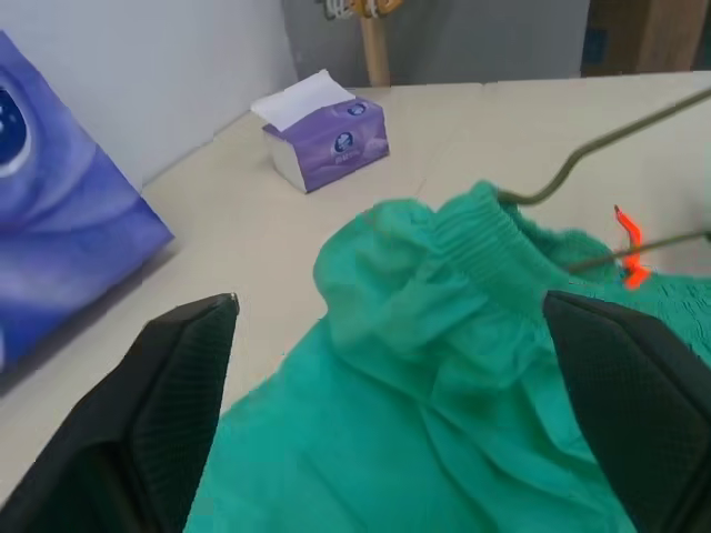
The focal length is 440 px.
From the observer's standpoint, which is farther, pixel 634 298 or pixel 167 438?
pixel 634 298

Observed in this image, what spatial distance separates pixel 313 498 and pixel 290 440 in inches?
1.30

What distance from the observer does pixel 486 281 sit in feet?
0.55

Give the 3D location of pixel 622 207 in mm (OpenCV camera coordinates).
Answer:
(223, -51, 364)

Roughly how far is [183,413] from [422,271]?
0.390 ft

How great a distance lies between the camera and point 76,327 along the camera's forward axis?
38.7 centimetres

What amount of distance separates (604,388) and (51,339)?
434mm

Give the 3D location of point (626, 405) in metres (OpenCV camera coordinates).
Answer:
(0.045, 0.023, 0.072)

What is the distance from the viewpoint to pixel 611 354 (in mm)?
76

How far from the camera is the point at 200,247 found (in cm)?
45.2

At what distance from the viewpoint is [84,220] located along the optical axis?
36.9cm

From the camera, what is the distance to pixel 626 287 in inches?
9.29

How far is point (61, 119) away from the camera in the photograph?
36.8cm

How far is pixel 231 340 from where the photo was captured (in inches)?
3.89

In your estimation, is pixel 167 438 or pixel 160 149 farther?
pixel 160 149

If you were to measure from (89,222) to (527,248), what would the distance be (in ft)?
1.18

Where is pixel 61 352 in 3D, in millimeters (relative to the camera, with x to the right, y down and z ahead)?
(-248, 71, 366)

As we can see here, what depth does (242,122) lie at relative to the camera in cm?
72.7

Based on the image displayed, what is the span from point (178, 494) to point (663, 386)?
0.250ft

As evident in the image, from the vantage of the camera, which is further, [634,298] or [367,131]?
[367,131]

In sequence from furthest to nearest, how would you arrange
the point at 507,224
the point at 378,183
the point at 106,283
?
the point at 378,183 > the point at 106,283 > the point at 507,224

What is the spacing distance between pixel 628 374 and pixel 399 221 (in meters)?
0.12

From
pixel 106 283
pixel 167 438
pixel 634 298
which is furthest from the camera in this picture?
pixel 106 283
